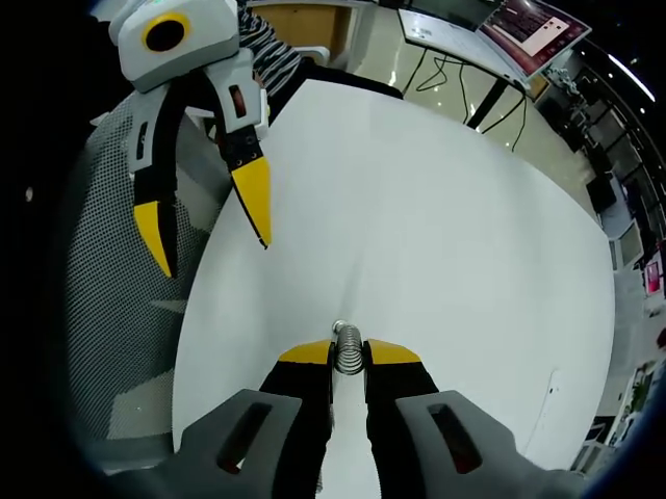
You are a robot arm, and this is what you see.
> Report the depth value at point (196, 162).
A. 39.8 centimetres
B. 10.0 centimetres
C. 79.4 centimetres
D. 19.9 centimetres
D
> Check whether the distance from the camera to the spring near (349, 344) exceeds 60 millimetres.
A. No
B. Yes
B
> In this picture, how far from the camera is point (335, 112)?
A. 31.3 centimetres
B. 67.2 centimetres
A
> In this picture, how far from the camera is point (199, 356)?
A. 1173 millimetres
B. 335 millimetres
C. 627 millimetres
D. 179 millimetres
D
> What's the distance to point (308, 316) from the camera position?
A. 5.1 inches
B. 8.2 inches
B
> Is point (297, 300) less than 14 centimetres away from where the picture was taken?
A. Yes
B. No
B
